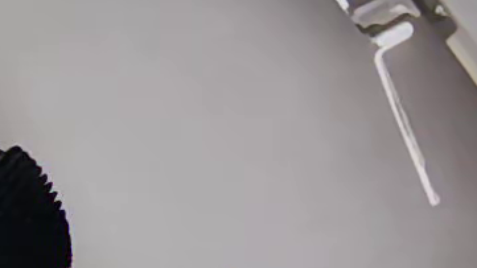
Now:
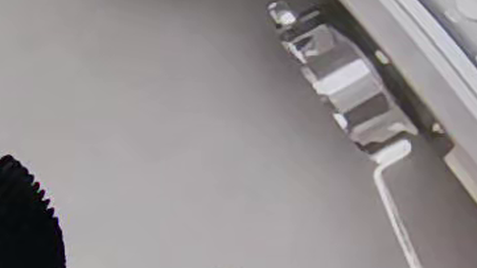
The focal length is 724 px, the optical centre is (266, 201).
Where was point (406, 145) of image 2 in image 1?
[408, 28]
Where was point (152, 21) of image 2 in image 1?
out of view
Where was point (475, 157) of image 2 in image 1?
out of view
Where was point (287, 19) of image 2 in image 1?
out of view
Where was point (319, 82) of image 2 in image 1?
out of view
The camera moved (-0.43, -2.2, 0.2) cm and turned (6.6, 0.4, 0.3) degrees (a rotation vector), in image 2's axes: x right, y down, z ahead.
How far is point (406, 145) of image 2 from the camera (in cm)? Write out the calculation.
In image 1: (408, 28)
Lens distortion: small
Without the rotation = (408, 28) rotated by (-6.6, -0.4, -0.3) degrees = (399, 114)
Shift in y = 114 - 145 = -31 px
Pixels from centre = 114 - 201 = -87 px
Depth = (focal length × move down - pixels from centre × move ahead) / shift = (724 × (-2.2) - (-87) × 0.2) / (-31) = (-1592.8 - (-17.4)) / (-31) = -1575.4 / (-31) = 50.8 cm
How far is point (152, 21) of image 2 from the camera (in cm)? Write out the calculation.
In image 1: out of view, so can't triangulate
Estimated depth ≈ 55.8 cm
